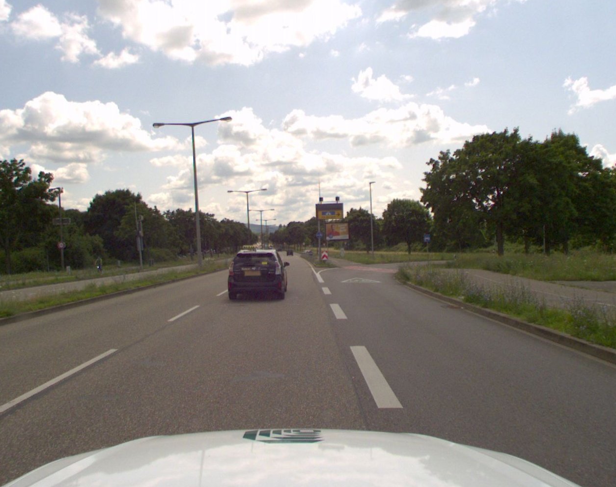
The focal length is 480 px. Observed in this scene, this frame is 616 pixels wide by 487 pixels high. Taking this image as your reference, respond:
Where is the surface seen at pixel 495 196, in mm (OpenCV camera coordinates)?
(18977, -4733, 50343)

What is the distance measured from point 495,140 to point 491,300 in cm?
3872

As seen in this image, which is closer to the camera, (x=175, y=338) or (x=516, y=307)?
(x=175, y=338)

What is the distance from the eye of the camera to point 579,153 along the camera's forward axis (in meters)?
51.9

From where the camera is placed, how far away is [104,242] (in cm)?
7183

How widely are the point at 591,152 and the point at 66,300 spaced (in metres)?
56.9

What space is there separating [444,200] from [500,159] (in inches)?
223

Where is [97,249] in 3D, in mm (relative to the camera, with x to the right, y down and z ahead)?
(-29892, 904, 65098)

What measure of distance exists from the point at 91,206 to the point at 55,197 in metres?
27.4

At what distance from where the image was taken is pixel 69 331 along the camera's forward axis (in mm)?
8662

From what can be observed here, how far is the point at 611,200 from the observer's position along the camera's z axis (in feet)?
159

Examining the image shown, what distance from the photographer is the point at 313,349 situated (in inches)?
279

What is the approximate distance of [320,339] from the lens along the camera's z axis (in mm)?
7996

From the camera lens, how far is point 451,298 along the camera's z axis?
1390 cm

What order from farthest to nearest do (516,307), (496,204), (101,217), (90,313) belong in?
(101,217) → (496,204) → (90,313) → (516,307)

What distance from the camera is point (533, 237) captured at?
75.2 m

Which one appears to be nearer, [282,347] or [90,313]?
[282,347]

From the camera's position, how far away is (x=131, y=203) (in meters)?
74.0

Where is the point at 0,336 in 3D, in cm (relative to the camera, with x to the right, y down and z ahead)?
(-554, 165, 815)

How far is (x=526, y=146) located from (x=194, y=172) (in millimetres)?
29025

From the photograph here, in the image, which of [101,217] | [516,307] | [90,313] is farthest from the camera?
[101,217]

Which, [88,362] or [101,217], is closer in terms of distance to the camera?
[88,362]

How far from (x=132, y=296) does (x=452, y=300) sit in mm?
10077
